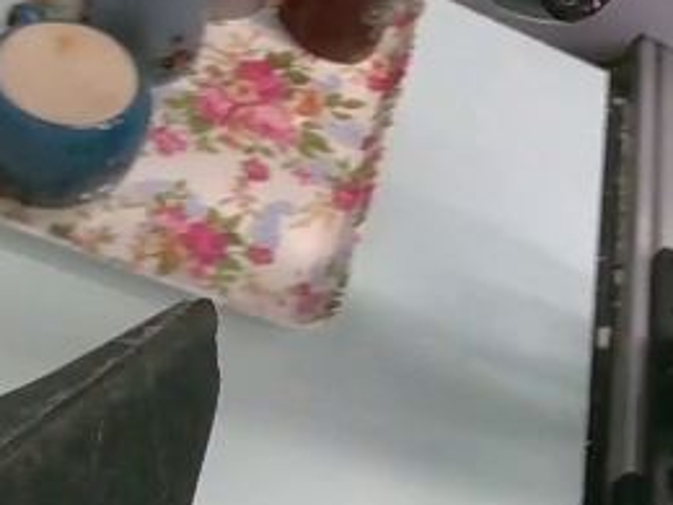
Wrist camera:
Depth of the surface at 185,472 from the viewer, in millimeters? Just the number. 142
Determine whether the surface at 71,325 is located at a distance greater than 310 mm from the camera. Yes
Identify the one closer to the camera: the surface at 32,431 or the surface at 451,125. surface at 32,431
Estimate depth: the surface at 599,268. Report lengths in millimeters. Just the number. 641
